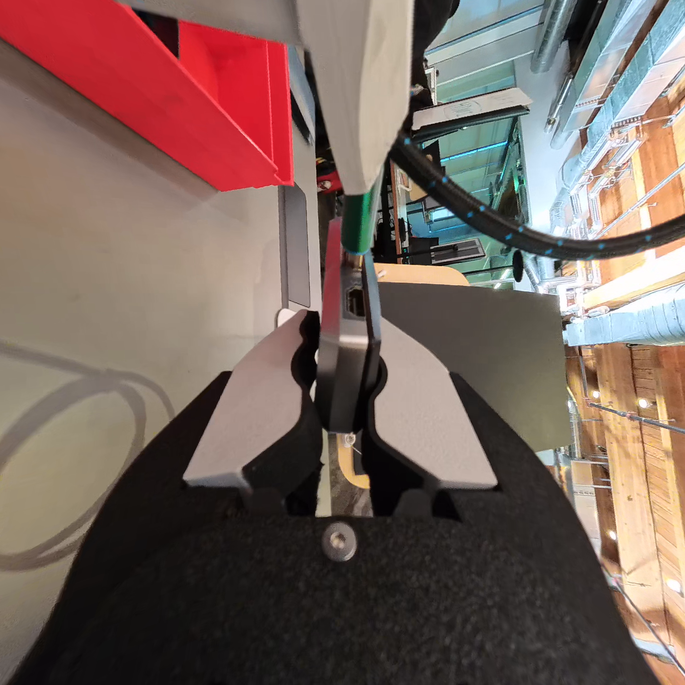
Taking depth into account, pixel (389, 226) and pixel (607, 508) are 218.5 in apart.
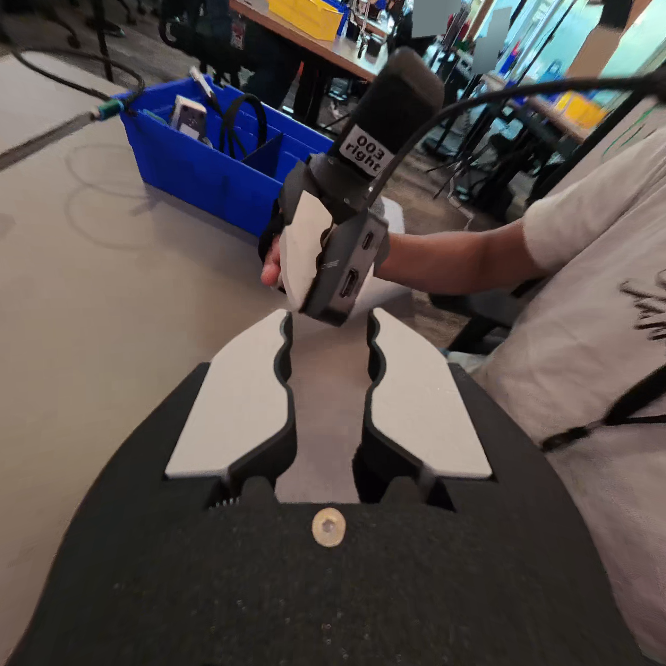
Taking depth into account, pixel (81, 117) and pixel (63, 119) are 1.1 in apart.
